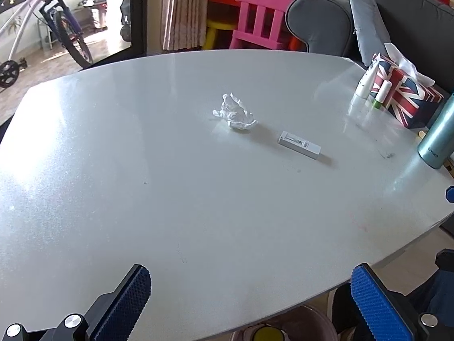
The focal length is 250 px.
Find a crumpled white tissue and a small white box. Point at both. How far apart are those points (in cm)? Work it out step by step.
Crumpled white tissue: at (234, 113), depth ≈ 30.9 cm
Small white box: at (299, 145), depth ≈ 31.7 cm
Gap across the image ≈ 9.4 cm
Depth gap = 31.7 - 30.9 = 0.8 cm
Distance = √(gap across the image² + depth gap²) = √(9.4² + 0.8²) = 9.4 cm
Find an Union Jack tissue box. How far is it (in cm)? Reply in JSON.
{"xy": [405, 92], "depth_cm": 40.7}
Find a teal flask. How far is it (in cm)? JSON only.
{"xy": [447, 129], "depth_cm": 31.6}
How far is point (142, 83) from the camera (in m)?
0.371
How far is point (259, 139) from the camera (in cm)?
32.4
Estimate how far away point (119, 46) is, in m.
1.404
